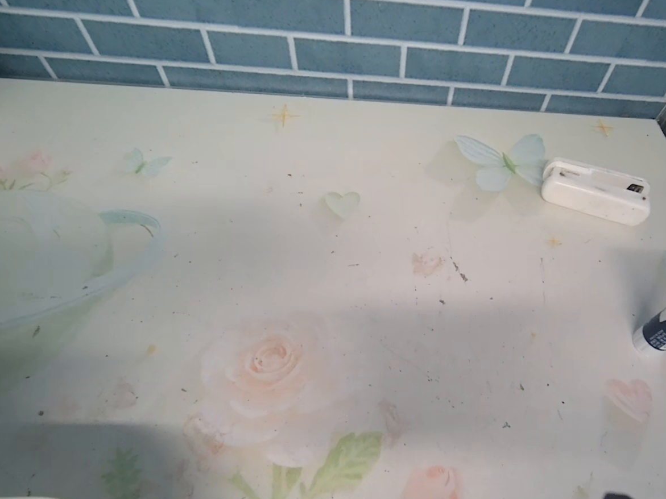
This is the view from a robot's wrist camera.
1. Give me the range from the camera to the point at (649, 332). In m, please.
~0.265 metres.
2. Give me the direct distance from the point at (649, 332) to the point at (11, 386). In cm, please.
~48.0 centimetres.
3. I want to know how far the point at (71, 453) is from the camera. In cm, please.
~27.8 centimetres.
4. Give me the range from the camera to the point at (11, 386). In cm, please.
~30.9 centimetres.
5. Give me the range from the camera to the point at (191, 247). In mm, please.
~370 millimetres.
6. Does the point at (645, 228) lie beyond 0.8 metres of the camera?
No.
